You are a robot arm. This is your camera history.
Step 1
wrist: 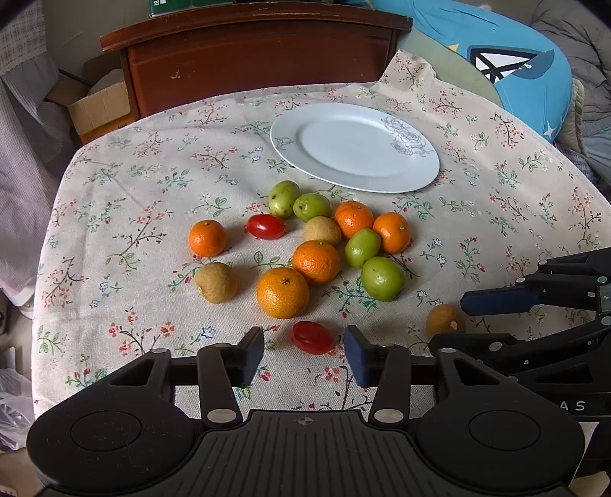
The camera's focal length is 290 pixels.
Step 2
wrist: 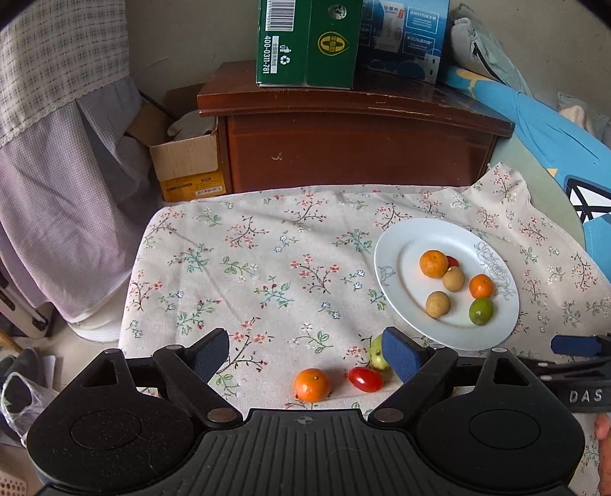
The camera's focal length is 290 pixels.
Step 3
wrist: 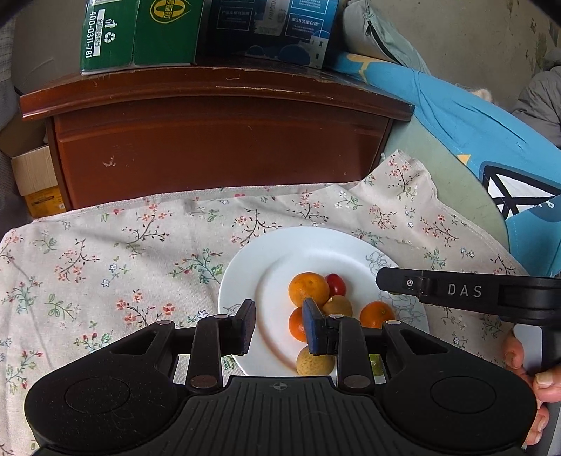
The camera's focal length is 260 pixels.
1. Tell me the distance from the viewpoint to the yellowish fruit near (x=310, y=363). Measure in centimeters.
17.0cm
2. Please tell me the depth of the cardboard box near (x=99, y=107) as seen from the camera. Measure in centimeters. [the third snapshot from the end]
35.9cm
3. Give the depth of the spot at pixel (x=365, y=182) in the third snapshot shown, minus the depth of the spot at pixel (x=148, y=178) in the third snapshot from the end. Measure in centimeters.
12.3cm
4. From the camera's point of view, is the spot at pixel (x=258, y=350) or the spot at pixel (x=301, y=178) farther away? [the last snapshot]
The spot at pixel (x=301, y=178)
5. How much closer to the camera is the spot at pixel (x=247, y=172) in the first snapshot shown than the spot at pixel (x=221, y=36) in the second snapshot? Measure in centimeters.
22.6cm
